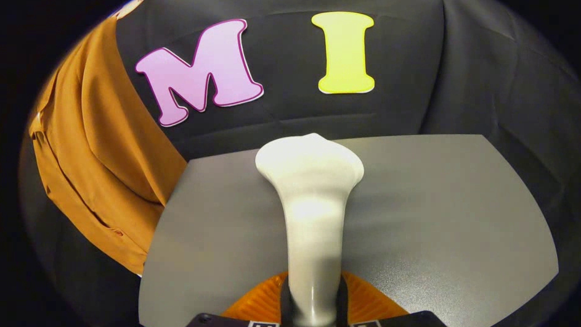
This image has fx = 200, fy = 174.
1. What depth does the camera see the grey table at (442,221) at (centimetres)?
about 14.6cm
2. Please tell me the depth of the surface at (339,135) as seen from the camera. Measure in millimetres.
about 671mm
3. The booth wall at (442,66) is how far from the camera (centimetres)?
about 44.9cm
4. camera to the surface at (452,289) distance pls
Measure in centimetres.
about 9.1cm
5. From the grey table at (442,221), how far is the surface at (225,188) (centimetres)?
about 25.2cm
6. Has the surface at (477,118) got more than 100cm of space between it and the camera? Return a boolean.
false
